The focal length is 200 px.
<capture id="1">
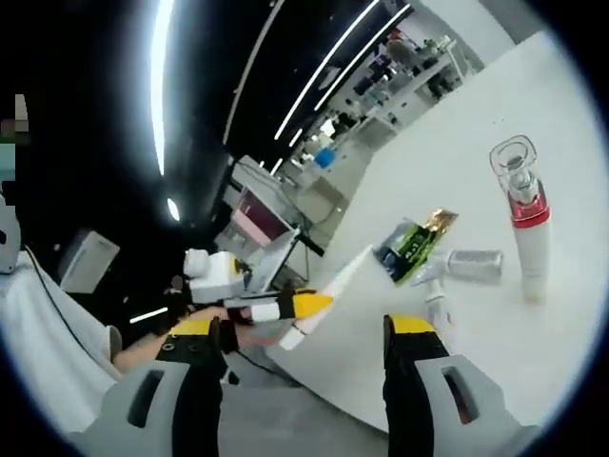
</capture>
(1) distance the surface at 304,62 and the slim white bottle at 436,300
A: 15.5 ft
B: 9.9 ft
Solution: A
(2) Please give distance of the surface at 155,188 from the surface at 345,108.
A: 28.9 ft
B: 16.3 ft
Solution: B
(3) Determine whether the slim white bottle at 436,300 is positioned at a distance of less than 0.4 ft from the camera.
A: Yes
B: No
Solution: B
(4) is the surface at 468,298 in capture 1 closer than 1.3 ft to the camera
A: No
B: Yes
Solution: B
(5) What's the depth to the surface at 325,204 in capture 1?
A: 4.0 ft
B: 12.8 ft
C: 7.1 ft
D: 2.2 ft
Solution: B
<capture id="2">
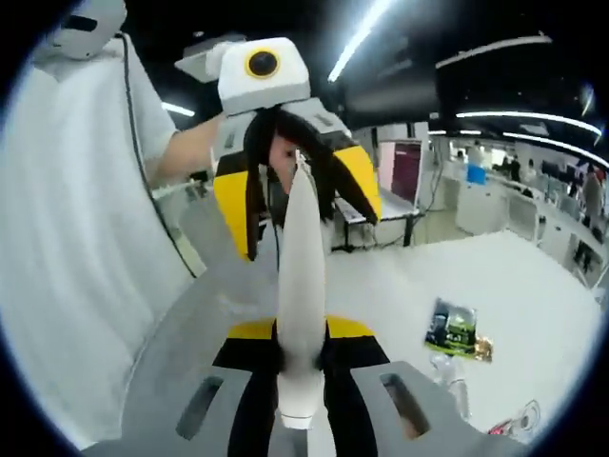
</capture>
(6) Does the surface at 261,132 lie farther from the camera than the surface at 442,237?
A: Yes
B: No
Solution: B
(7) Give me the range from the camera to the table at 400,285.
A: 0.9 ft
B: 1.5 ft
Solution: B
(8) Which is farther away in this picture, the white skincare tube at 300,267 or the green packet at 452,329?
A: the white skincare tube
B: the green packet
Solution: B
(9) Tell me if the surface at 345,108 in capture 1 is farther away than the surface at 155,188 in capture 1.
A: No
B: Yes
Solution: B
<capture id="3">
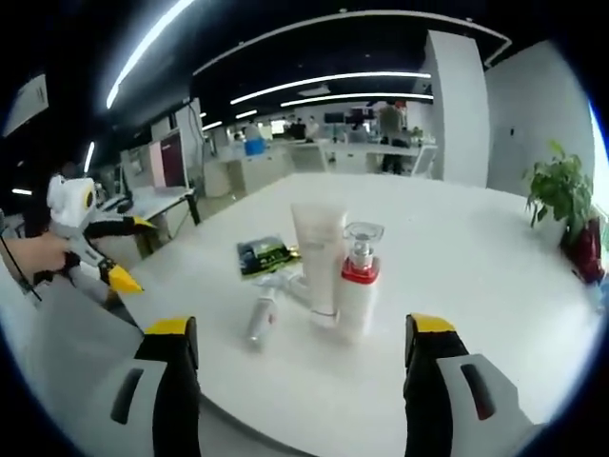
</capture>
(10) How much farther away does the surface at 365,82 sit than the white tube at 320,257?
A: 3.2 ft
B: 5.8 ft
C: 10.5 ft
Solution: C
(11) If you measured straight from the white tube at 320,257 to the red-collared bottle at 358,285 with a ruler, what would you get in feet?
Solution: 0.2 ft
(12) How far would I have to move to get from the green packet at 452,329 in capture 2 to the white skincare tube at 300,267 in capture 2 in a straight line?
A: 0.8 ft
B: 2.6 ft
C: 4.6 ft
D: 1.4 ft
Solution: D
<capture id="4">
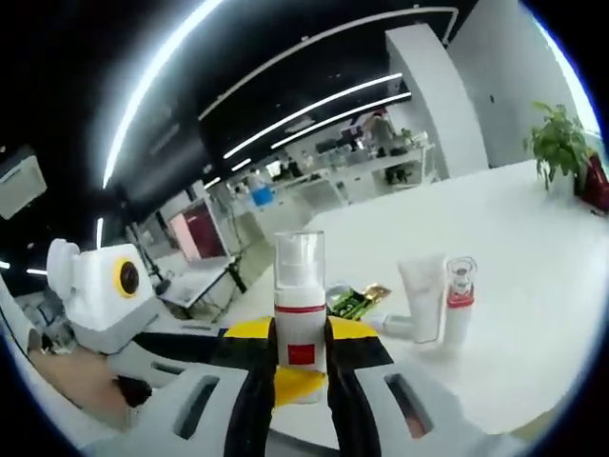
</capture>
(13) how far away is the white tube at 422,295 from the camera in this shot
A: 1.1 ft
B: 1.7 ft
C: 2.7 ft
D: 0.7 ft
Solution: D
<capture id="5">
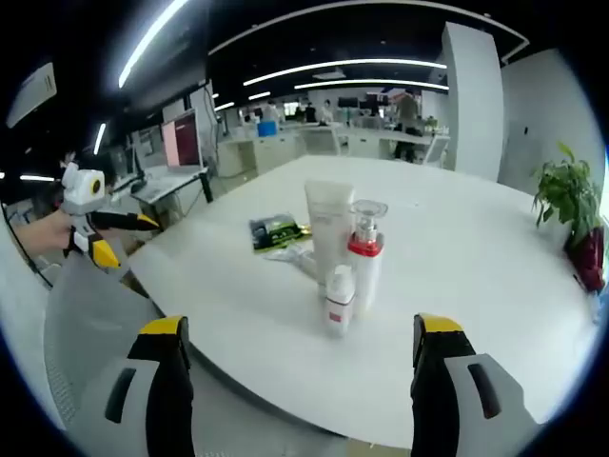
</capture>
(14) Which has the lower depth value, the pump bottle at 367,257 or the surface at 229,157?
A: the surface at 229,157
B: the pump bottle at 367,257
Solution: B
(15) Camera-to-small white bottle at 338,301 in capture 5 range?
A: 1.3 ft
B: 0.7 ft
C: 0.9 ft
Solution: B
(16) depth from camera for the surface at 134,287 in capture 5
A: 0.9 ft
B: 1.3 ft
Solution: B
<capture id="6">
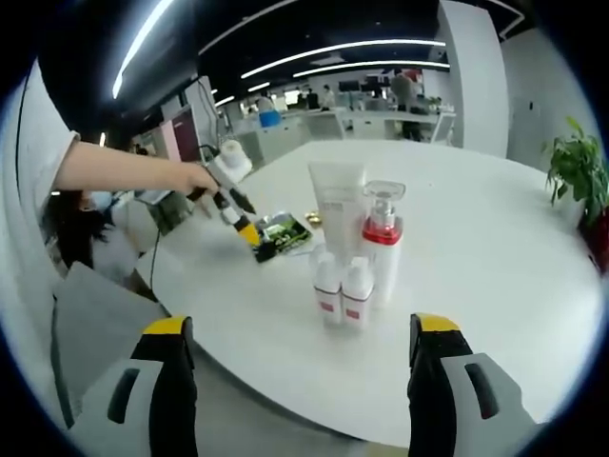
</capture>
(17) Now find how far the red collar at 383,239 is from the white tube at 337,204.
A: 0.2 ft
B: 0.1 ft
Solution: A
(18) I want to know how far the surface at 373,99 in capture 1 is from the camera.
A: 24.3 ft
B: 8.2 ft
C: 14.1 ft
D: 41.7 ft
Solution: C
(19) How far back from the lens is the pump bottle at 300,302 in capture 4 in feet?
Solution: 0.3 ft
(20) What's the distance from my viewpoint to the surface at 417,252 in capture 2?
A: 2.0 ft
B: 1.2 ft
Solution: A
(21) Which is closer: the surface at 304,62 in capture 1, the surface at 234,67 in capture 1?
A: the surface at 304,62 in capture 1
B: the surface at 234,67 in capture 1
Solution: B
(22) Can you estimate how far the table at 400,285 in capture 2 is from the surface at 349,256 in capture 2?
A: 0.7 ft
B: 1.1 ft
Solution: A
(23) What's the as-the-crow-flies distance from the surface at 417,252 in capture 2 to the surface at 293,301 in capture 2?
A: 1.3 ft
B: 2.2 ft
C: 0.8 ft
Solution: B
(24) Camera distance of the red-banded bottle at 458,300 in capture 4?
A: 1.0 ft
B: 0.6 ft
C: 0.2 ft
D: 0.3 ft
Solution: B
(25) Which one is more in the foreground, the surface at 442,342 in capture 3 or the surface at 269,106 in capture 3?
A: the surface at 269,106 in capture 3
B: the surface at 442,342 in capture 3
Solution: B
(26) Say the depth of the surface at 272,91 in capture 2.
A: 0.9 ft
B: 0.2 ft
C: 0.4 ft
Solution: C
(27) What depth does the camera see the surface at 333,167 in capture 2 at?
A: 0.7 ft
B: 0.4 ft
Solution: B
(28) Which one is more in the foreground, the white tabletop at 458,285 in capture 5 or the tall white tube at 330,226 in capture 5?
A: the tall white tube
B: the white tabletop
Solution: A
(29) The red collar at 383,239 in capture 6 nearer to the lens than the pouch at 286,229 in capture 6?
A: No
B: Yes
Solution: B
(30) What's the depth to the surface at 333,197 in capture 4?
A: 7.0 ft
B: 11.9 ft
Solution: A
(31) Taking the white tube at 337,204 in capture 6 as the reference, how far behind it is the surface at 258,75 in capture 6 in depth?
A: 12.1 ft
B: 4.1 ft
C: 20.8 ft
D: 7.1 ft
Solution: A
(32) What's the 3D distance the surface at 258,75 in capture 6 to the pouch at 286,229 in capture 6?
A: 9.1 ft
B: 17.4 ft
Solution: B
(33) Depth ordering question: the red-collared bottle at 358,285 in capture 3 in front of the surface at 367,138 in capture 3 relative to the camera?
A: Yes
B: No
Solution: A
